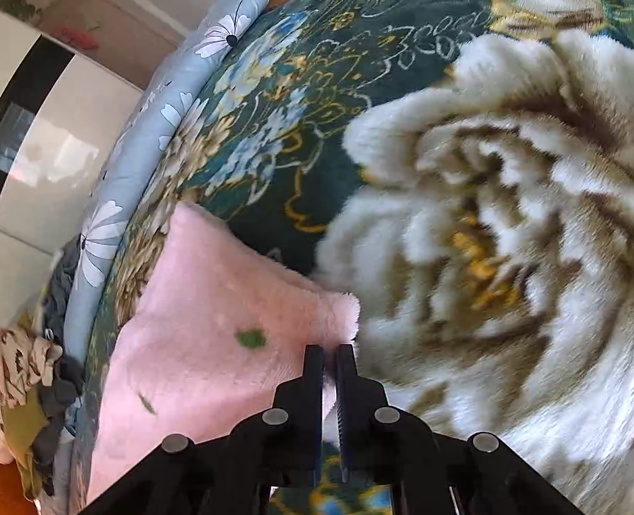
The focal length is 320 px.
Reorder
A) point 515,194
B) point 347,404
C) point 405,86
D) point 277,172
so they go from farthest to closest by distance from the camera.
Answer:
1. point 277,172
2. point 405,86
3. point 515,194
4. point 347,404

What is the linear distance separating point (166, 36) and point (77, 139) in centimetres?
178.2

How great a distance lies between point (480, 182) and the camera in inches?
4.76

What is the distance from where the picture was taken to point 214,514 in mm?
43

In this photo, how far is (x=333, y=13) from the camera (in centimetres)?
27.9

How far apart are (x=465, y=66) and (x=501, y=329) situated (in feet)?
0.465

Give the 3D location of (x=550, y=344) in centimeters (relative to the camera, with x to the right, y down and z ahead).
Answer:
(8.0, 2.9, 8.6)

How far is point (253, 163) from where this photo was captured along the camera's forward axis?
25.0cm

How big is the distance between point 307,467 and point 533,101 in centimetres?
16.8

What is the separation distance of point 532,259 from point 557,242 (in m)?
0.013

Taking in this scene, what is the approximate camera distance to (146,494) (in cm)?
4.6

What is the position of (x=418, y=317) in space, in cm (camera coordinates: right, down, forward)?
(4.0, 2.4, 12.1)

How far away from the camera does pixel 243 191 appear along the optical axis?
0.245 metres

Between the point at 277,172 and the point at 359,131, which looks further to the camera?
the point at 277,172

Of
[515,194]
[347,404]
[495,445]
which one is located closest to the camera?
[495,445]

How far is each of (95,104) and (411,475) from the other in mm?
1882

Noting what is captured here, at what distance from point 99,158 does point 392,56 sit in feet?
5.645

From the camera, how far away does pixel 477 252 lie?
4.48 inches

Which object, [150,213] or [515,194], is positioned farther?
[150,213]

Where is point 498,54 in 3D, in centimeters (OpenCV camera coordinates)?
(9.9, -11.4, 13.0)

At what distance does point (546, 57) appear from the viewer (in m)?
0.111

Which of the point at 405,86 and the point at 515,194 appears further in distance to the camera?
the point at 405,86

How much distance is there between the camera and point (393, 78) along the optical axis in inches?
6.88
